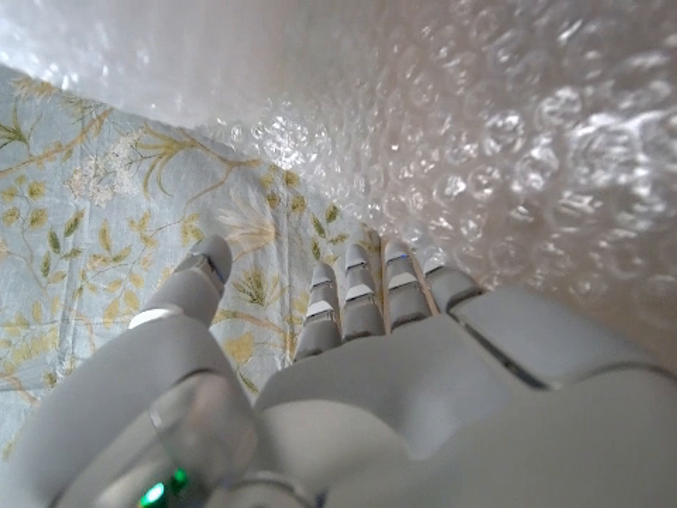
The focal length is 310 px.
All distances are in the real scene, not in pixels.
- Distance of pixel (x=309, y=239) relative to pixel (x=74, y=321)?
- About 0.378 m.
- What's the camera depth reading for pixel (x=24, y=383)?
- About 0.409 m.
- Give me the range from the camera to pixel (x=89, y=292).
- About 0.455 m.
- please estimate depth for pixel (x=155, y=213)
- About 0.489 m.
